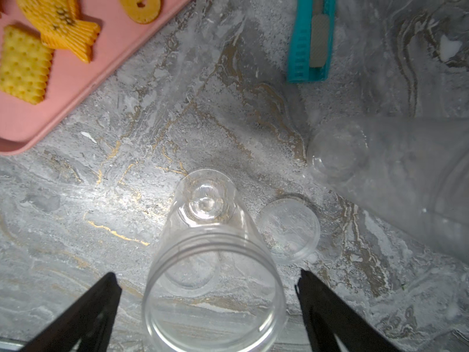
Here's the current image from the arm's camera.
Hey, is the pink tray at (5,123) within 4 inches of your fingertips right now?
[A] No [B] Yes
[A]
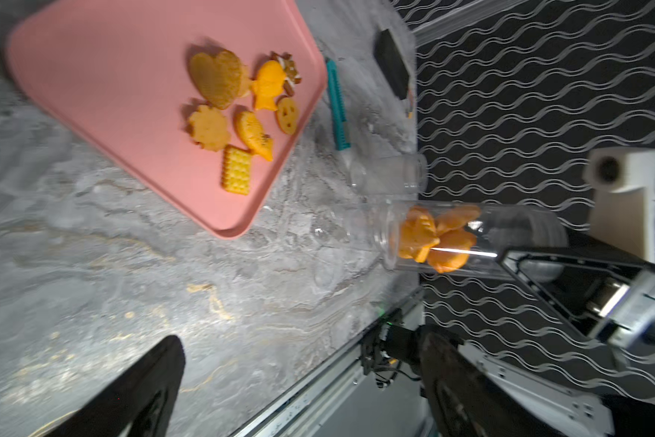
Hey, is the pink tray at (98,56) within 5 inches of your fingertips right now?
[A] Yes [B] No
[B]
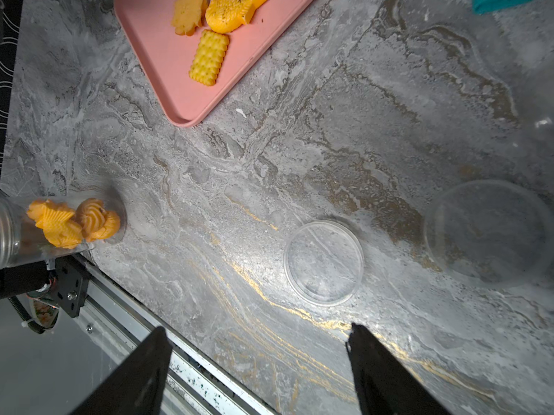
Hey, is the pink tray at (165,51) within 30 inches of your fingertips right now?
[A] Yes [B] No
[A]
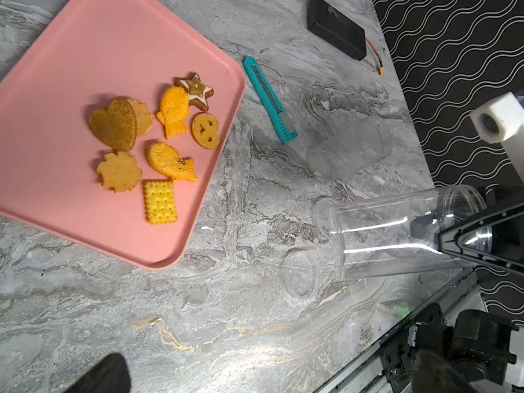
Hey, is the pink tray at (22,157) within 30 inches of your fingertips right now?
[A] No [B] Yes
[B]
